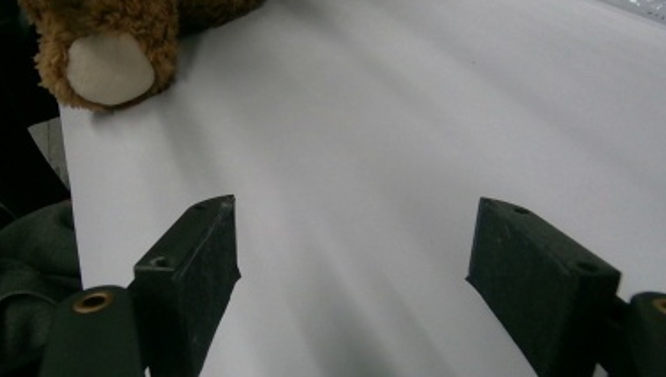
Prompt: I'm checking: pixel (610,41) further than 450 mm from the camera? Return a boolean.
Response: false

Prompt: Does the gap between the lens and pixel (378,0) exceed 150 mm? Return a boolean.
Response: true

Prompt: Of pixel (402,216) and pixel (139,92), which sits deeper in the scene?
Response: pixel (139,92)

